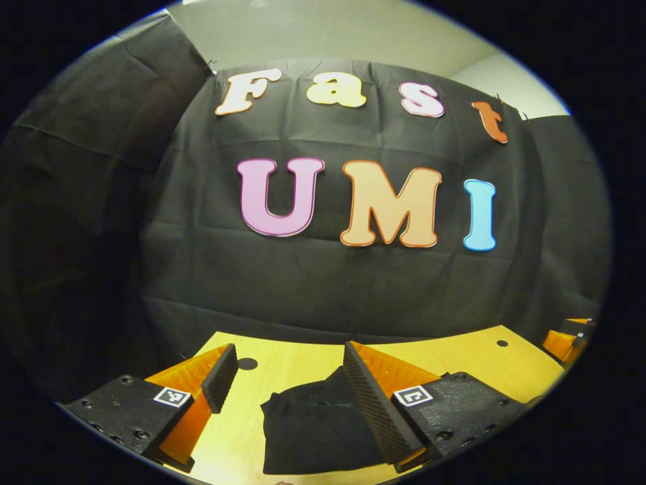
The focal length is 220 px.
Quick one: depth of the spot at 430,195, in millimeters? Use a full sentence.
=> The range from the camera to the spot at 430,195 is 611 mm.
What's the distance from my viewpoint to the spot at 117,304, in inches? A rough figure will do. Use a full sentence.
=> The camera sees the spot at 117,304 at a depth of 17 in.
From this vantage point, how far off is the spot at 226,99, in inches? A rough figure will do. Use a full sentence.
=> Looking through the camera, the spot at 226,99 is about 25 in away.
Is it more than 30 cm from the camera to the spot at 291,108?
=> Yes.
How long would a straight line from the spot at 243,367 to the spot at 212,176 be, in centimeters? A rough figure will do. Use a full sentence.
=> Measured in 3D, the distance from the spot at 243,367 to the spot at 212,176 is 71 cm.
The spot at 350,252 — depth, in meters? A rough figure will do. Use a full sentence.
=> Measured from the camera, the spot at 350,252 is 0.65 m away.
